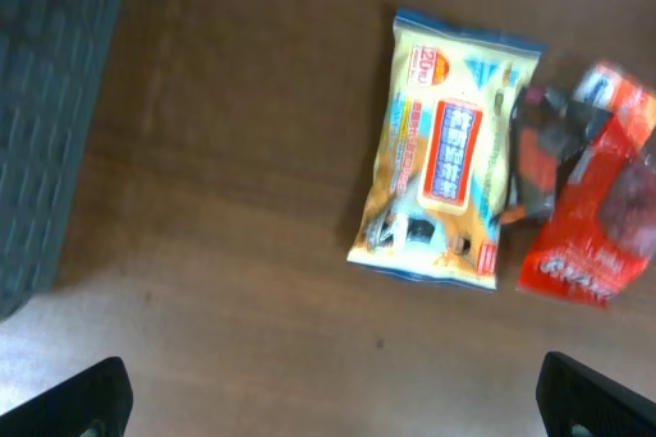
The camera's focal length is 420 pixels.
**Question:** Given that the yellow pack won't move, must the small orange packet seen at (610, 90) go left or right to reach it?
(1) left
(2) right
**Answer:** (1)

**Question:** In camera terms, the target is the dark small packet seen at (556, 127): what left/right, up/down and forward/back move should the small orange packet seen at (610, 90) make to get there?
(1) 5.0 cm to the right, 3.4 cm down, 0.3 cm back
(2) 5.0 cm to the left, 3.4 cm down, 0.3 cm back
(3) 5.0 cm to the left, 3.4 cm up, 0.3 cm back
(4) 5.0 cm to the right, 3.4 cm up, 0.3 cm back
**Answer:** (2)

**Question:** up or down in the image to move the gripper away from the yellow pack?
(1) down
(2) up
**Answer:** (1)

